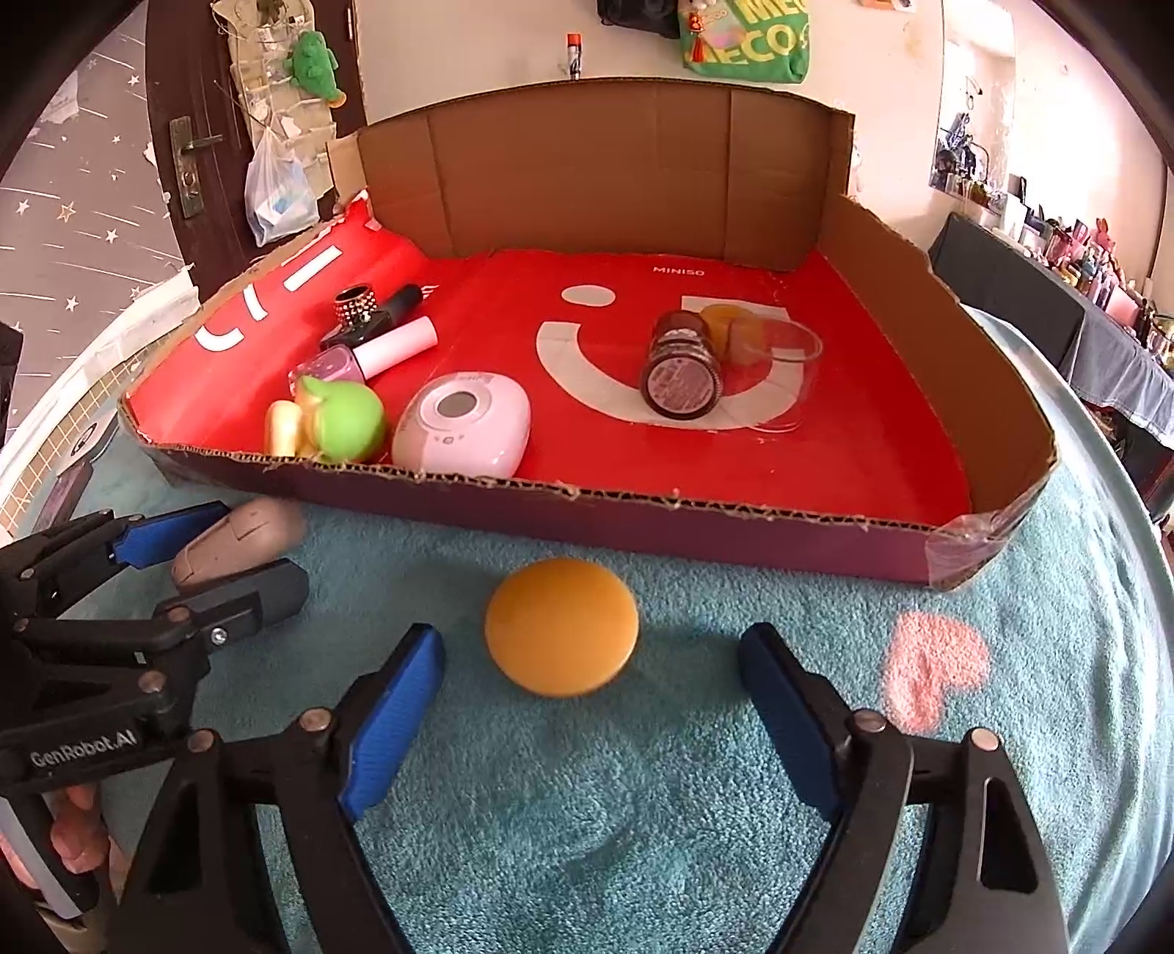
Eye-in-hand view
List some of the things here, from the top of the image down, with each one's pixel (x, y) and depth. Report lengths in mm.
1. red cardboard box: [547, 229]; 287 mm
2. pink nail polish bottle: [367, 360]; 188 mm
3. dark glass jar: [681, 379]; 156 mm
4. green toy figure: [345, 421]; 135 mm
5. pink white round device: [465, 423]; 138 mm
6. orange round lid: [558, 627]; 103 mm

